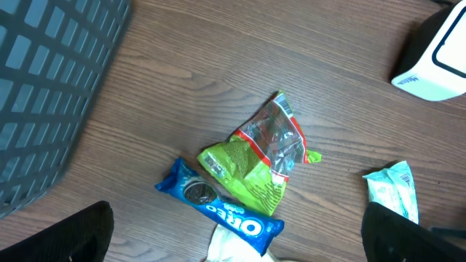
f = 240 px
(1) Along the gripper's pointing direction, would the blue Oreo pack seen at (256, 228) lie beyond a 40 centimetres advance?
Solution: no
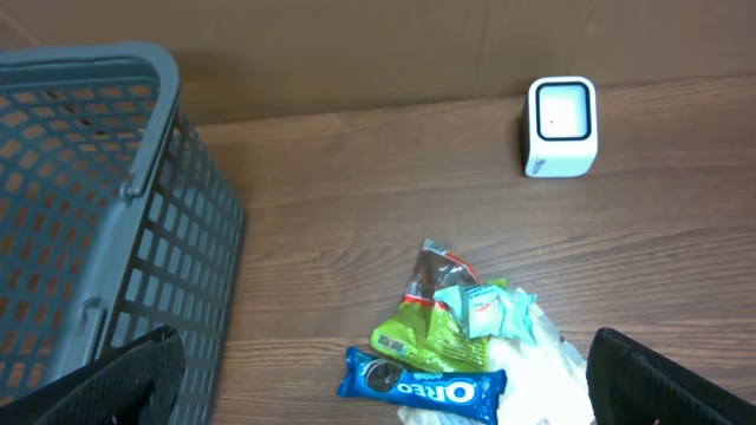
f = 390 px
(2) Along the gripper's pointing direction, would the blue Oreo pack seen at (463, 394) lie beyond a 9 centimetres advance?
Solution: yes
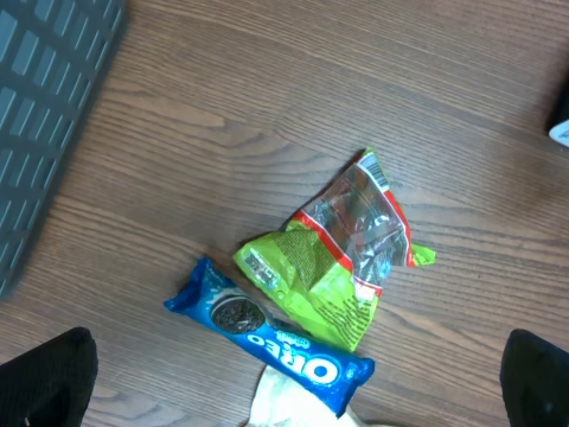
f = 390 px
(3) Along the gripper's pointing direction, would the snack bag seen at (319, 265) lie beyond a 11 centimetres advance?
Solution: yes
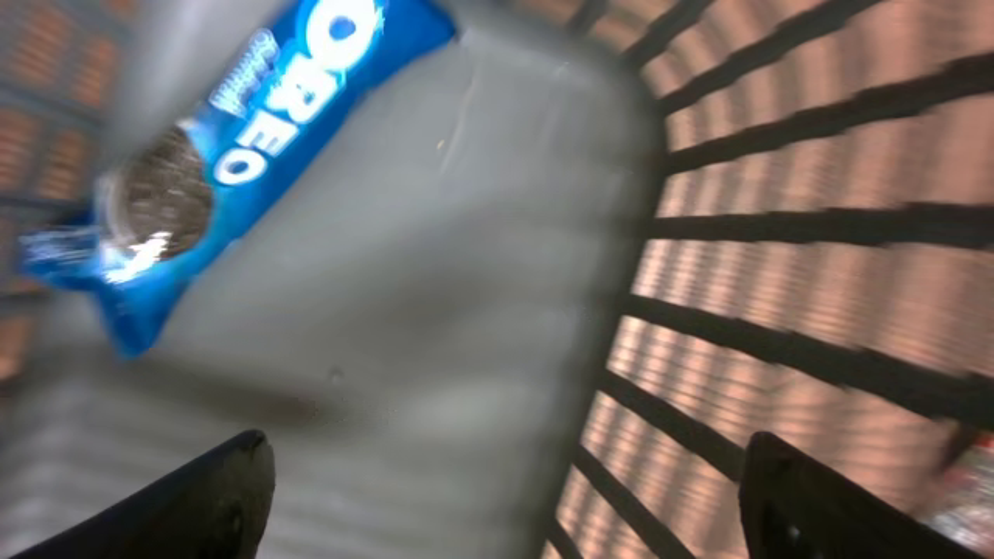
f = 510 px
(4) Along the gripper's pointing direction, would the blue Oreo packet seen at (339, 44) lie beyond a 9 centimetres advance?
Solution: yes
